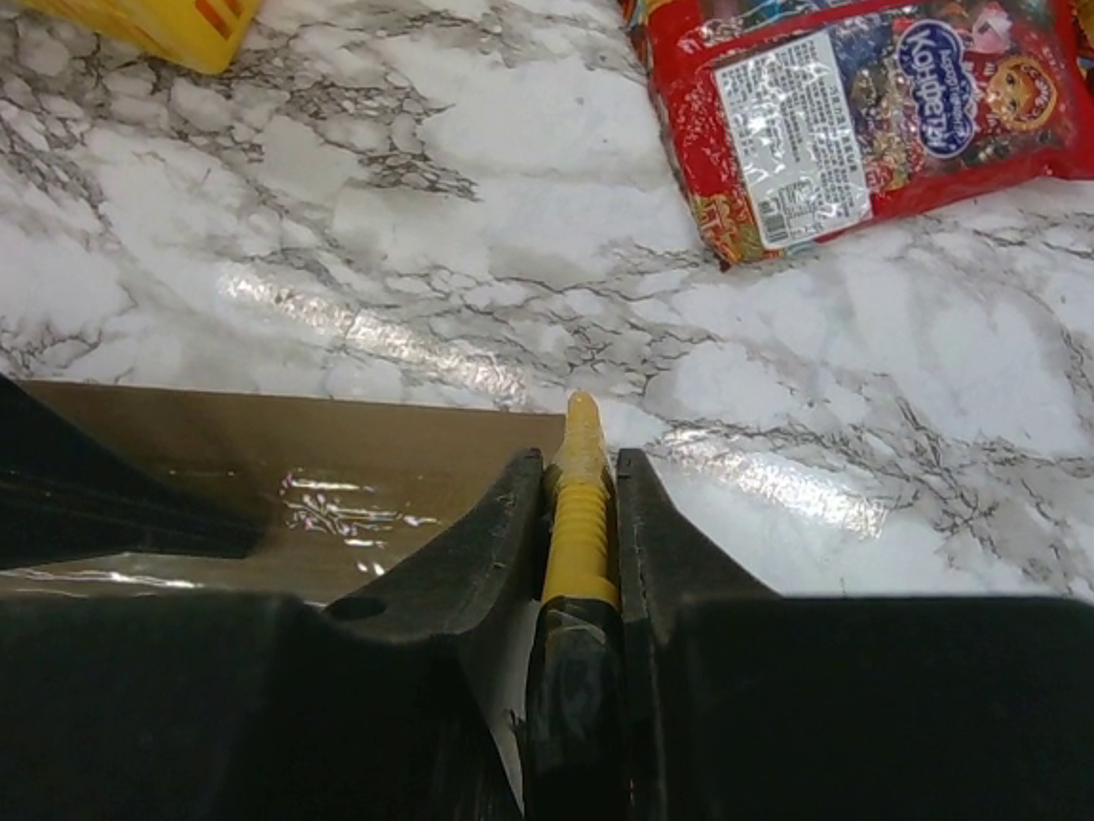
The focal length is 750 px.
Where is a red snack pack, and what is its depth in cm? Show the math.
Location: (874, 80)
Endpoints: (651, 95), (1072, 2)
Size in pixels = √((1072 - 651)² + (95 - 2)²) = 431 px
Actual size ≈ 22.9 cm
Distance = focal length · actual size / size in pixels = 750 · 22.9 / 431 = 39.8 cm
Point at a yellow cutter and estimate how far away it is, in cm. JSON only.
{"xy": [580, 481], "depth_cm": 12.7}
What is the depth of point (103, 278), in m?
0.40
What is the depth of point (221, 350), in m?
0.40
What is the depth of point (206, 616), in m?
0.04
